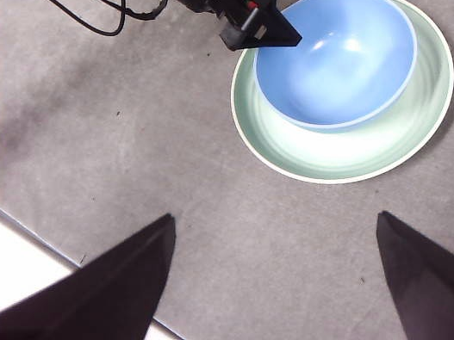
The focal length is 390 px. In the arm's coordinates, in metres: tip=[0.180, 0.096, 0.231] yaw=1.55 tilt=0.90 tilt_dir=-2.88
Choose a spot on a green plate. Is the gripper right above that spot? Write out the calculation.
Green plate: pixel (363, 152)
Going straight down, the gripper lands at: (363, 292)
Offset right in the picture ≈ 0.013 m
Offset up in the picture ≈ 0.111 m
Picture right, in the arm's axes = (cos(yaw), sin(yaw)) = (cos(1.55), sin(1.55)) = (0.021, 1.000)
Picture up, in the arm's axes = (-sin(yaw), cos(yaw)) = (-1.000, 0.021)
Move = offset right × picture right + offset up × picture up = 0.013 × (0.021, 1.000) + 0.111 × (-1.000, 0.021) = (-0.111, 0.015) m
New position = tip + move = (0.180, 0.096) + (-0.111, 0.015) = (0.069, 0.111) m
Distance to move = √((-0.111)² + 0.015²) = 0.112 m
Lined up (within 0.02 m)? 0.112 ≥ 0.02, so no
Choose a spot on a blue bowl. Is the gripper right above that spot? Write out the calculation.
Blue bowl: pixel (350, 68)
Going straight down, the gripper lands at: (363, 292)
Offset right in the picture ≈ 0.008 m (as if seen from straight overhead; perspective puts the point's pixel left of the landing spot)
Offset up in the picture ≈ 0.201 m
Picture right, in the arm's axes = (cos(yaw), sin(yaw)) = (cos(1.55), sin(1.55)) = (0.021, 1.000)
Picture up, in the arm's axes = (-sin(yaw), cos(yaw)) = (-1.000, 0.021)
Move = offset right × picture right + offset up × picture up = 0.008 × (0.021, 1.000) + 0.201 × (-1.000, 0.021) = (-0.201, 0.012) m
New position = tip + move = (0.180, 0.096) + (-0.201, 0.012) = (-0.021, 0.108) m
Distance to move = √((-0.201)² + 0.012²) = 0.201 m
Lined up (within 0.02 m)? 0.201 ≥ 0.02, so no
